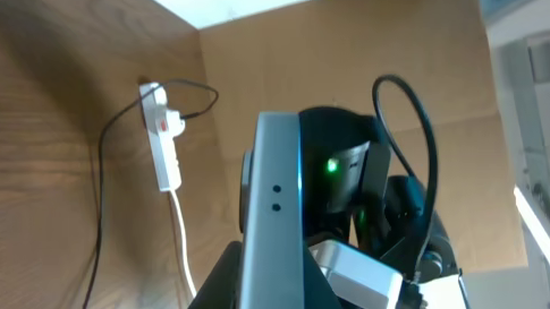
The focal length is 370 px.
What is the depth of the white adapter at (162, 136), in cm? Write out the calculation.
Actual size ~ 6.1 cm
Edges: (149, 139), (182, 132)
Size in the image = sqrt((182 - 149)**2 + (139 - 132)**2) = 34 px
Depth = focal length * actual size / size in the image = 370 * 6.1 / 34 = 66.4 cm
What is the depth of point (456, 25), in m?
0.960
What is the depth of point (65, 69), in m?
0.499
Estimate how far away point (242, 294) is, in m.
0.068
